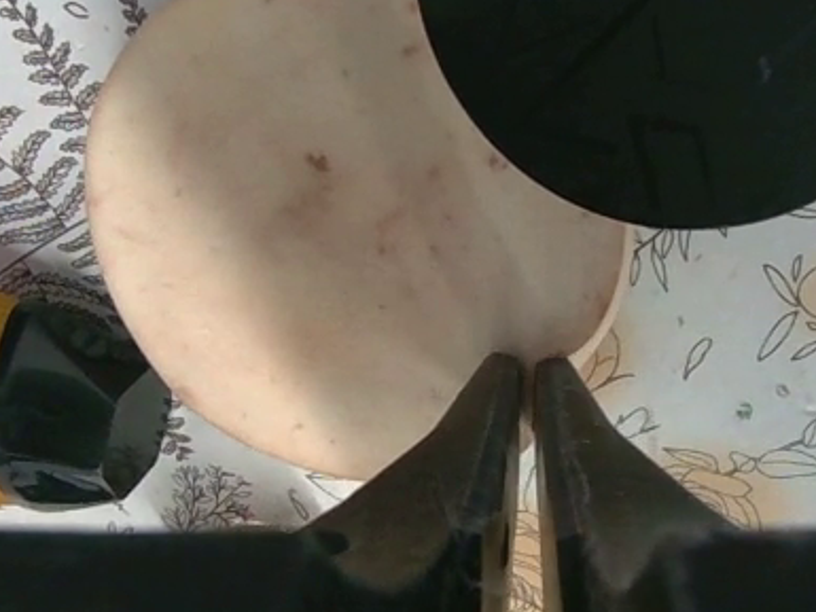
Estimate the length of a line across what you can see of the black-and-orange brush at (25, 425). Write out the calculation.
Physical span ≈ 3.7 cm
Opposite edges: (5, 503), (58, 307)
Span in pixels = √((58 − 5)² + (503 − 307)²) = 203 px
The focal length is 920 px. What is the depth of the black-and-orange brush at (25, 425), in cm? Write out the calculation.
Distance from the camera = focal length × physical span ÷ span in pixels = 920 × 3.7 ÷ 203 = 16.8 cm
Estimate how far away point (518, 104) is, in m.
0.103
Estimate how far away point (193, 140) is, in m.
0.139
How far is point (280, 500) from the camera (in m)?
0.183
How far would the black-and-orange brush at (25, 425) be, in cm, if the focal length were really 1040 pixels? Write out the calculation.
Distance from the camera = focal length × physical span ÷ span in pixels = 1040 × 3.7 ÷ 203 = 19.0 cm
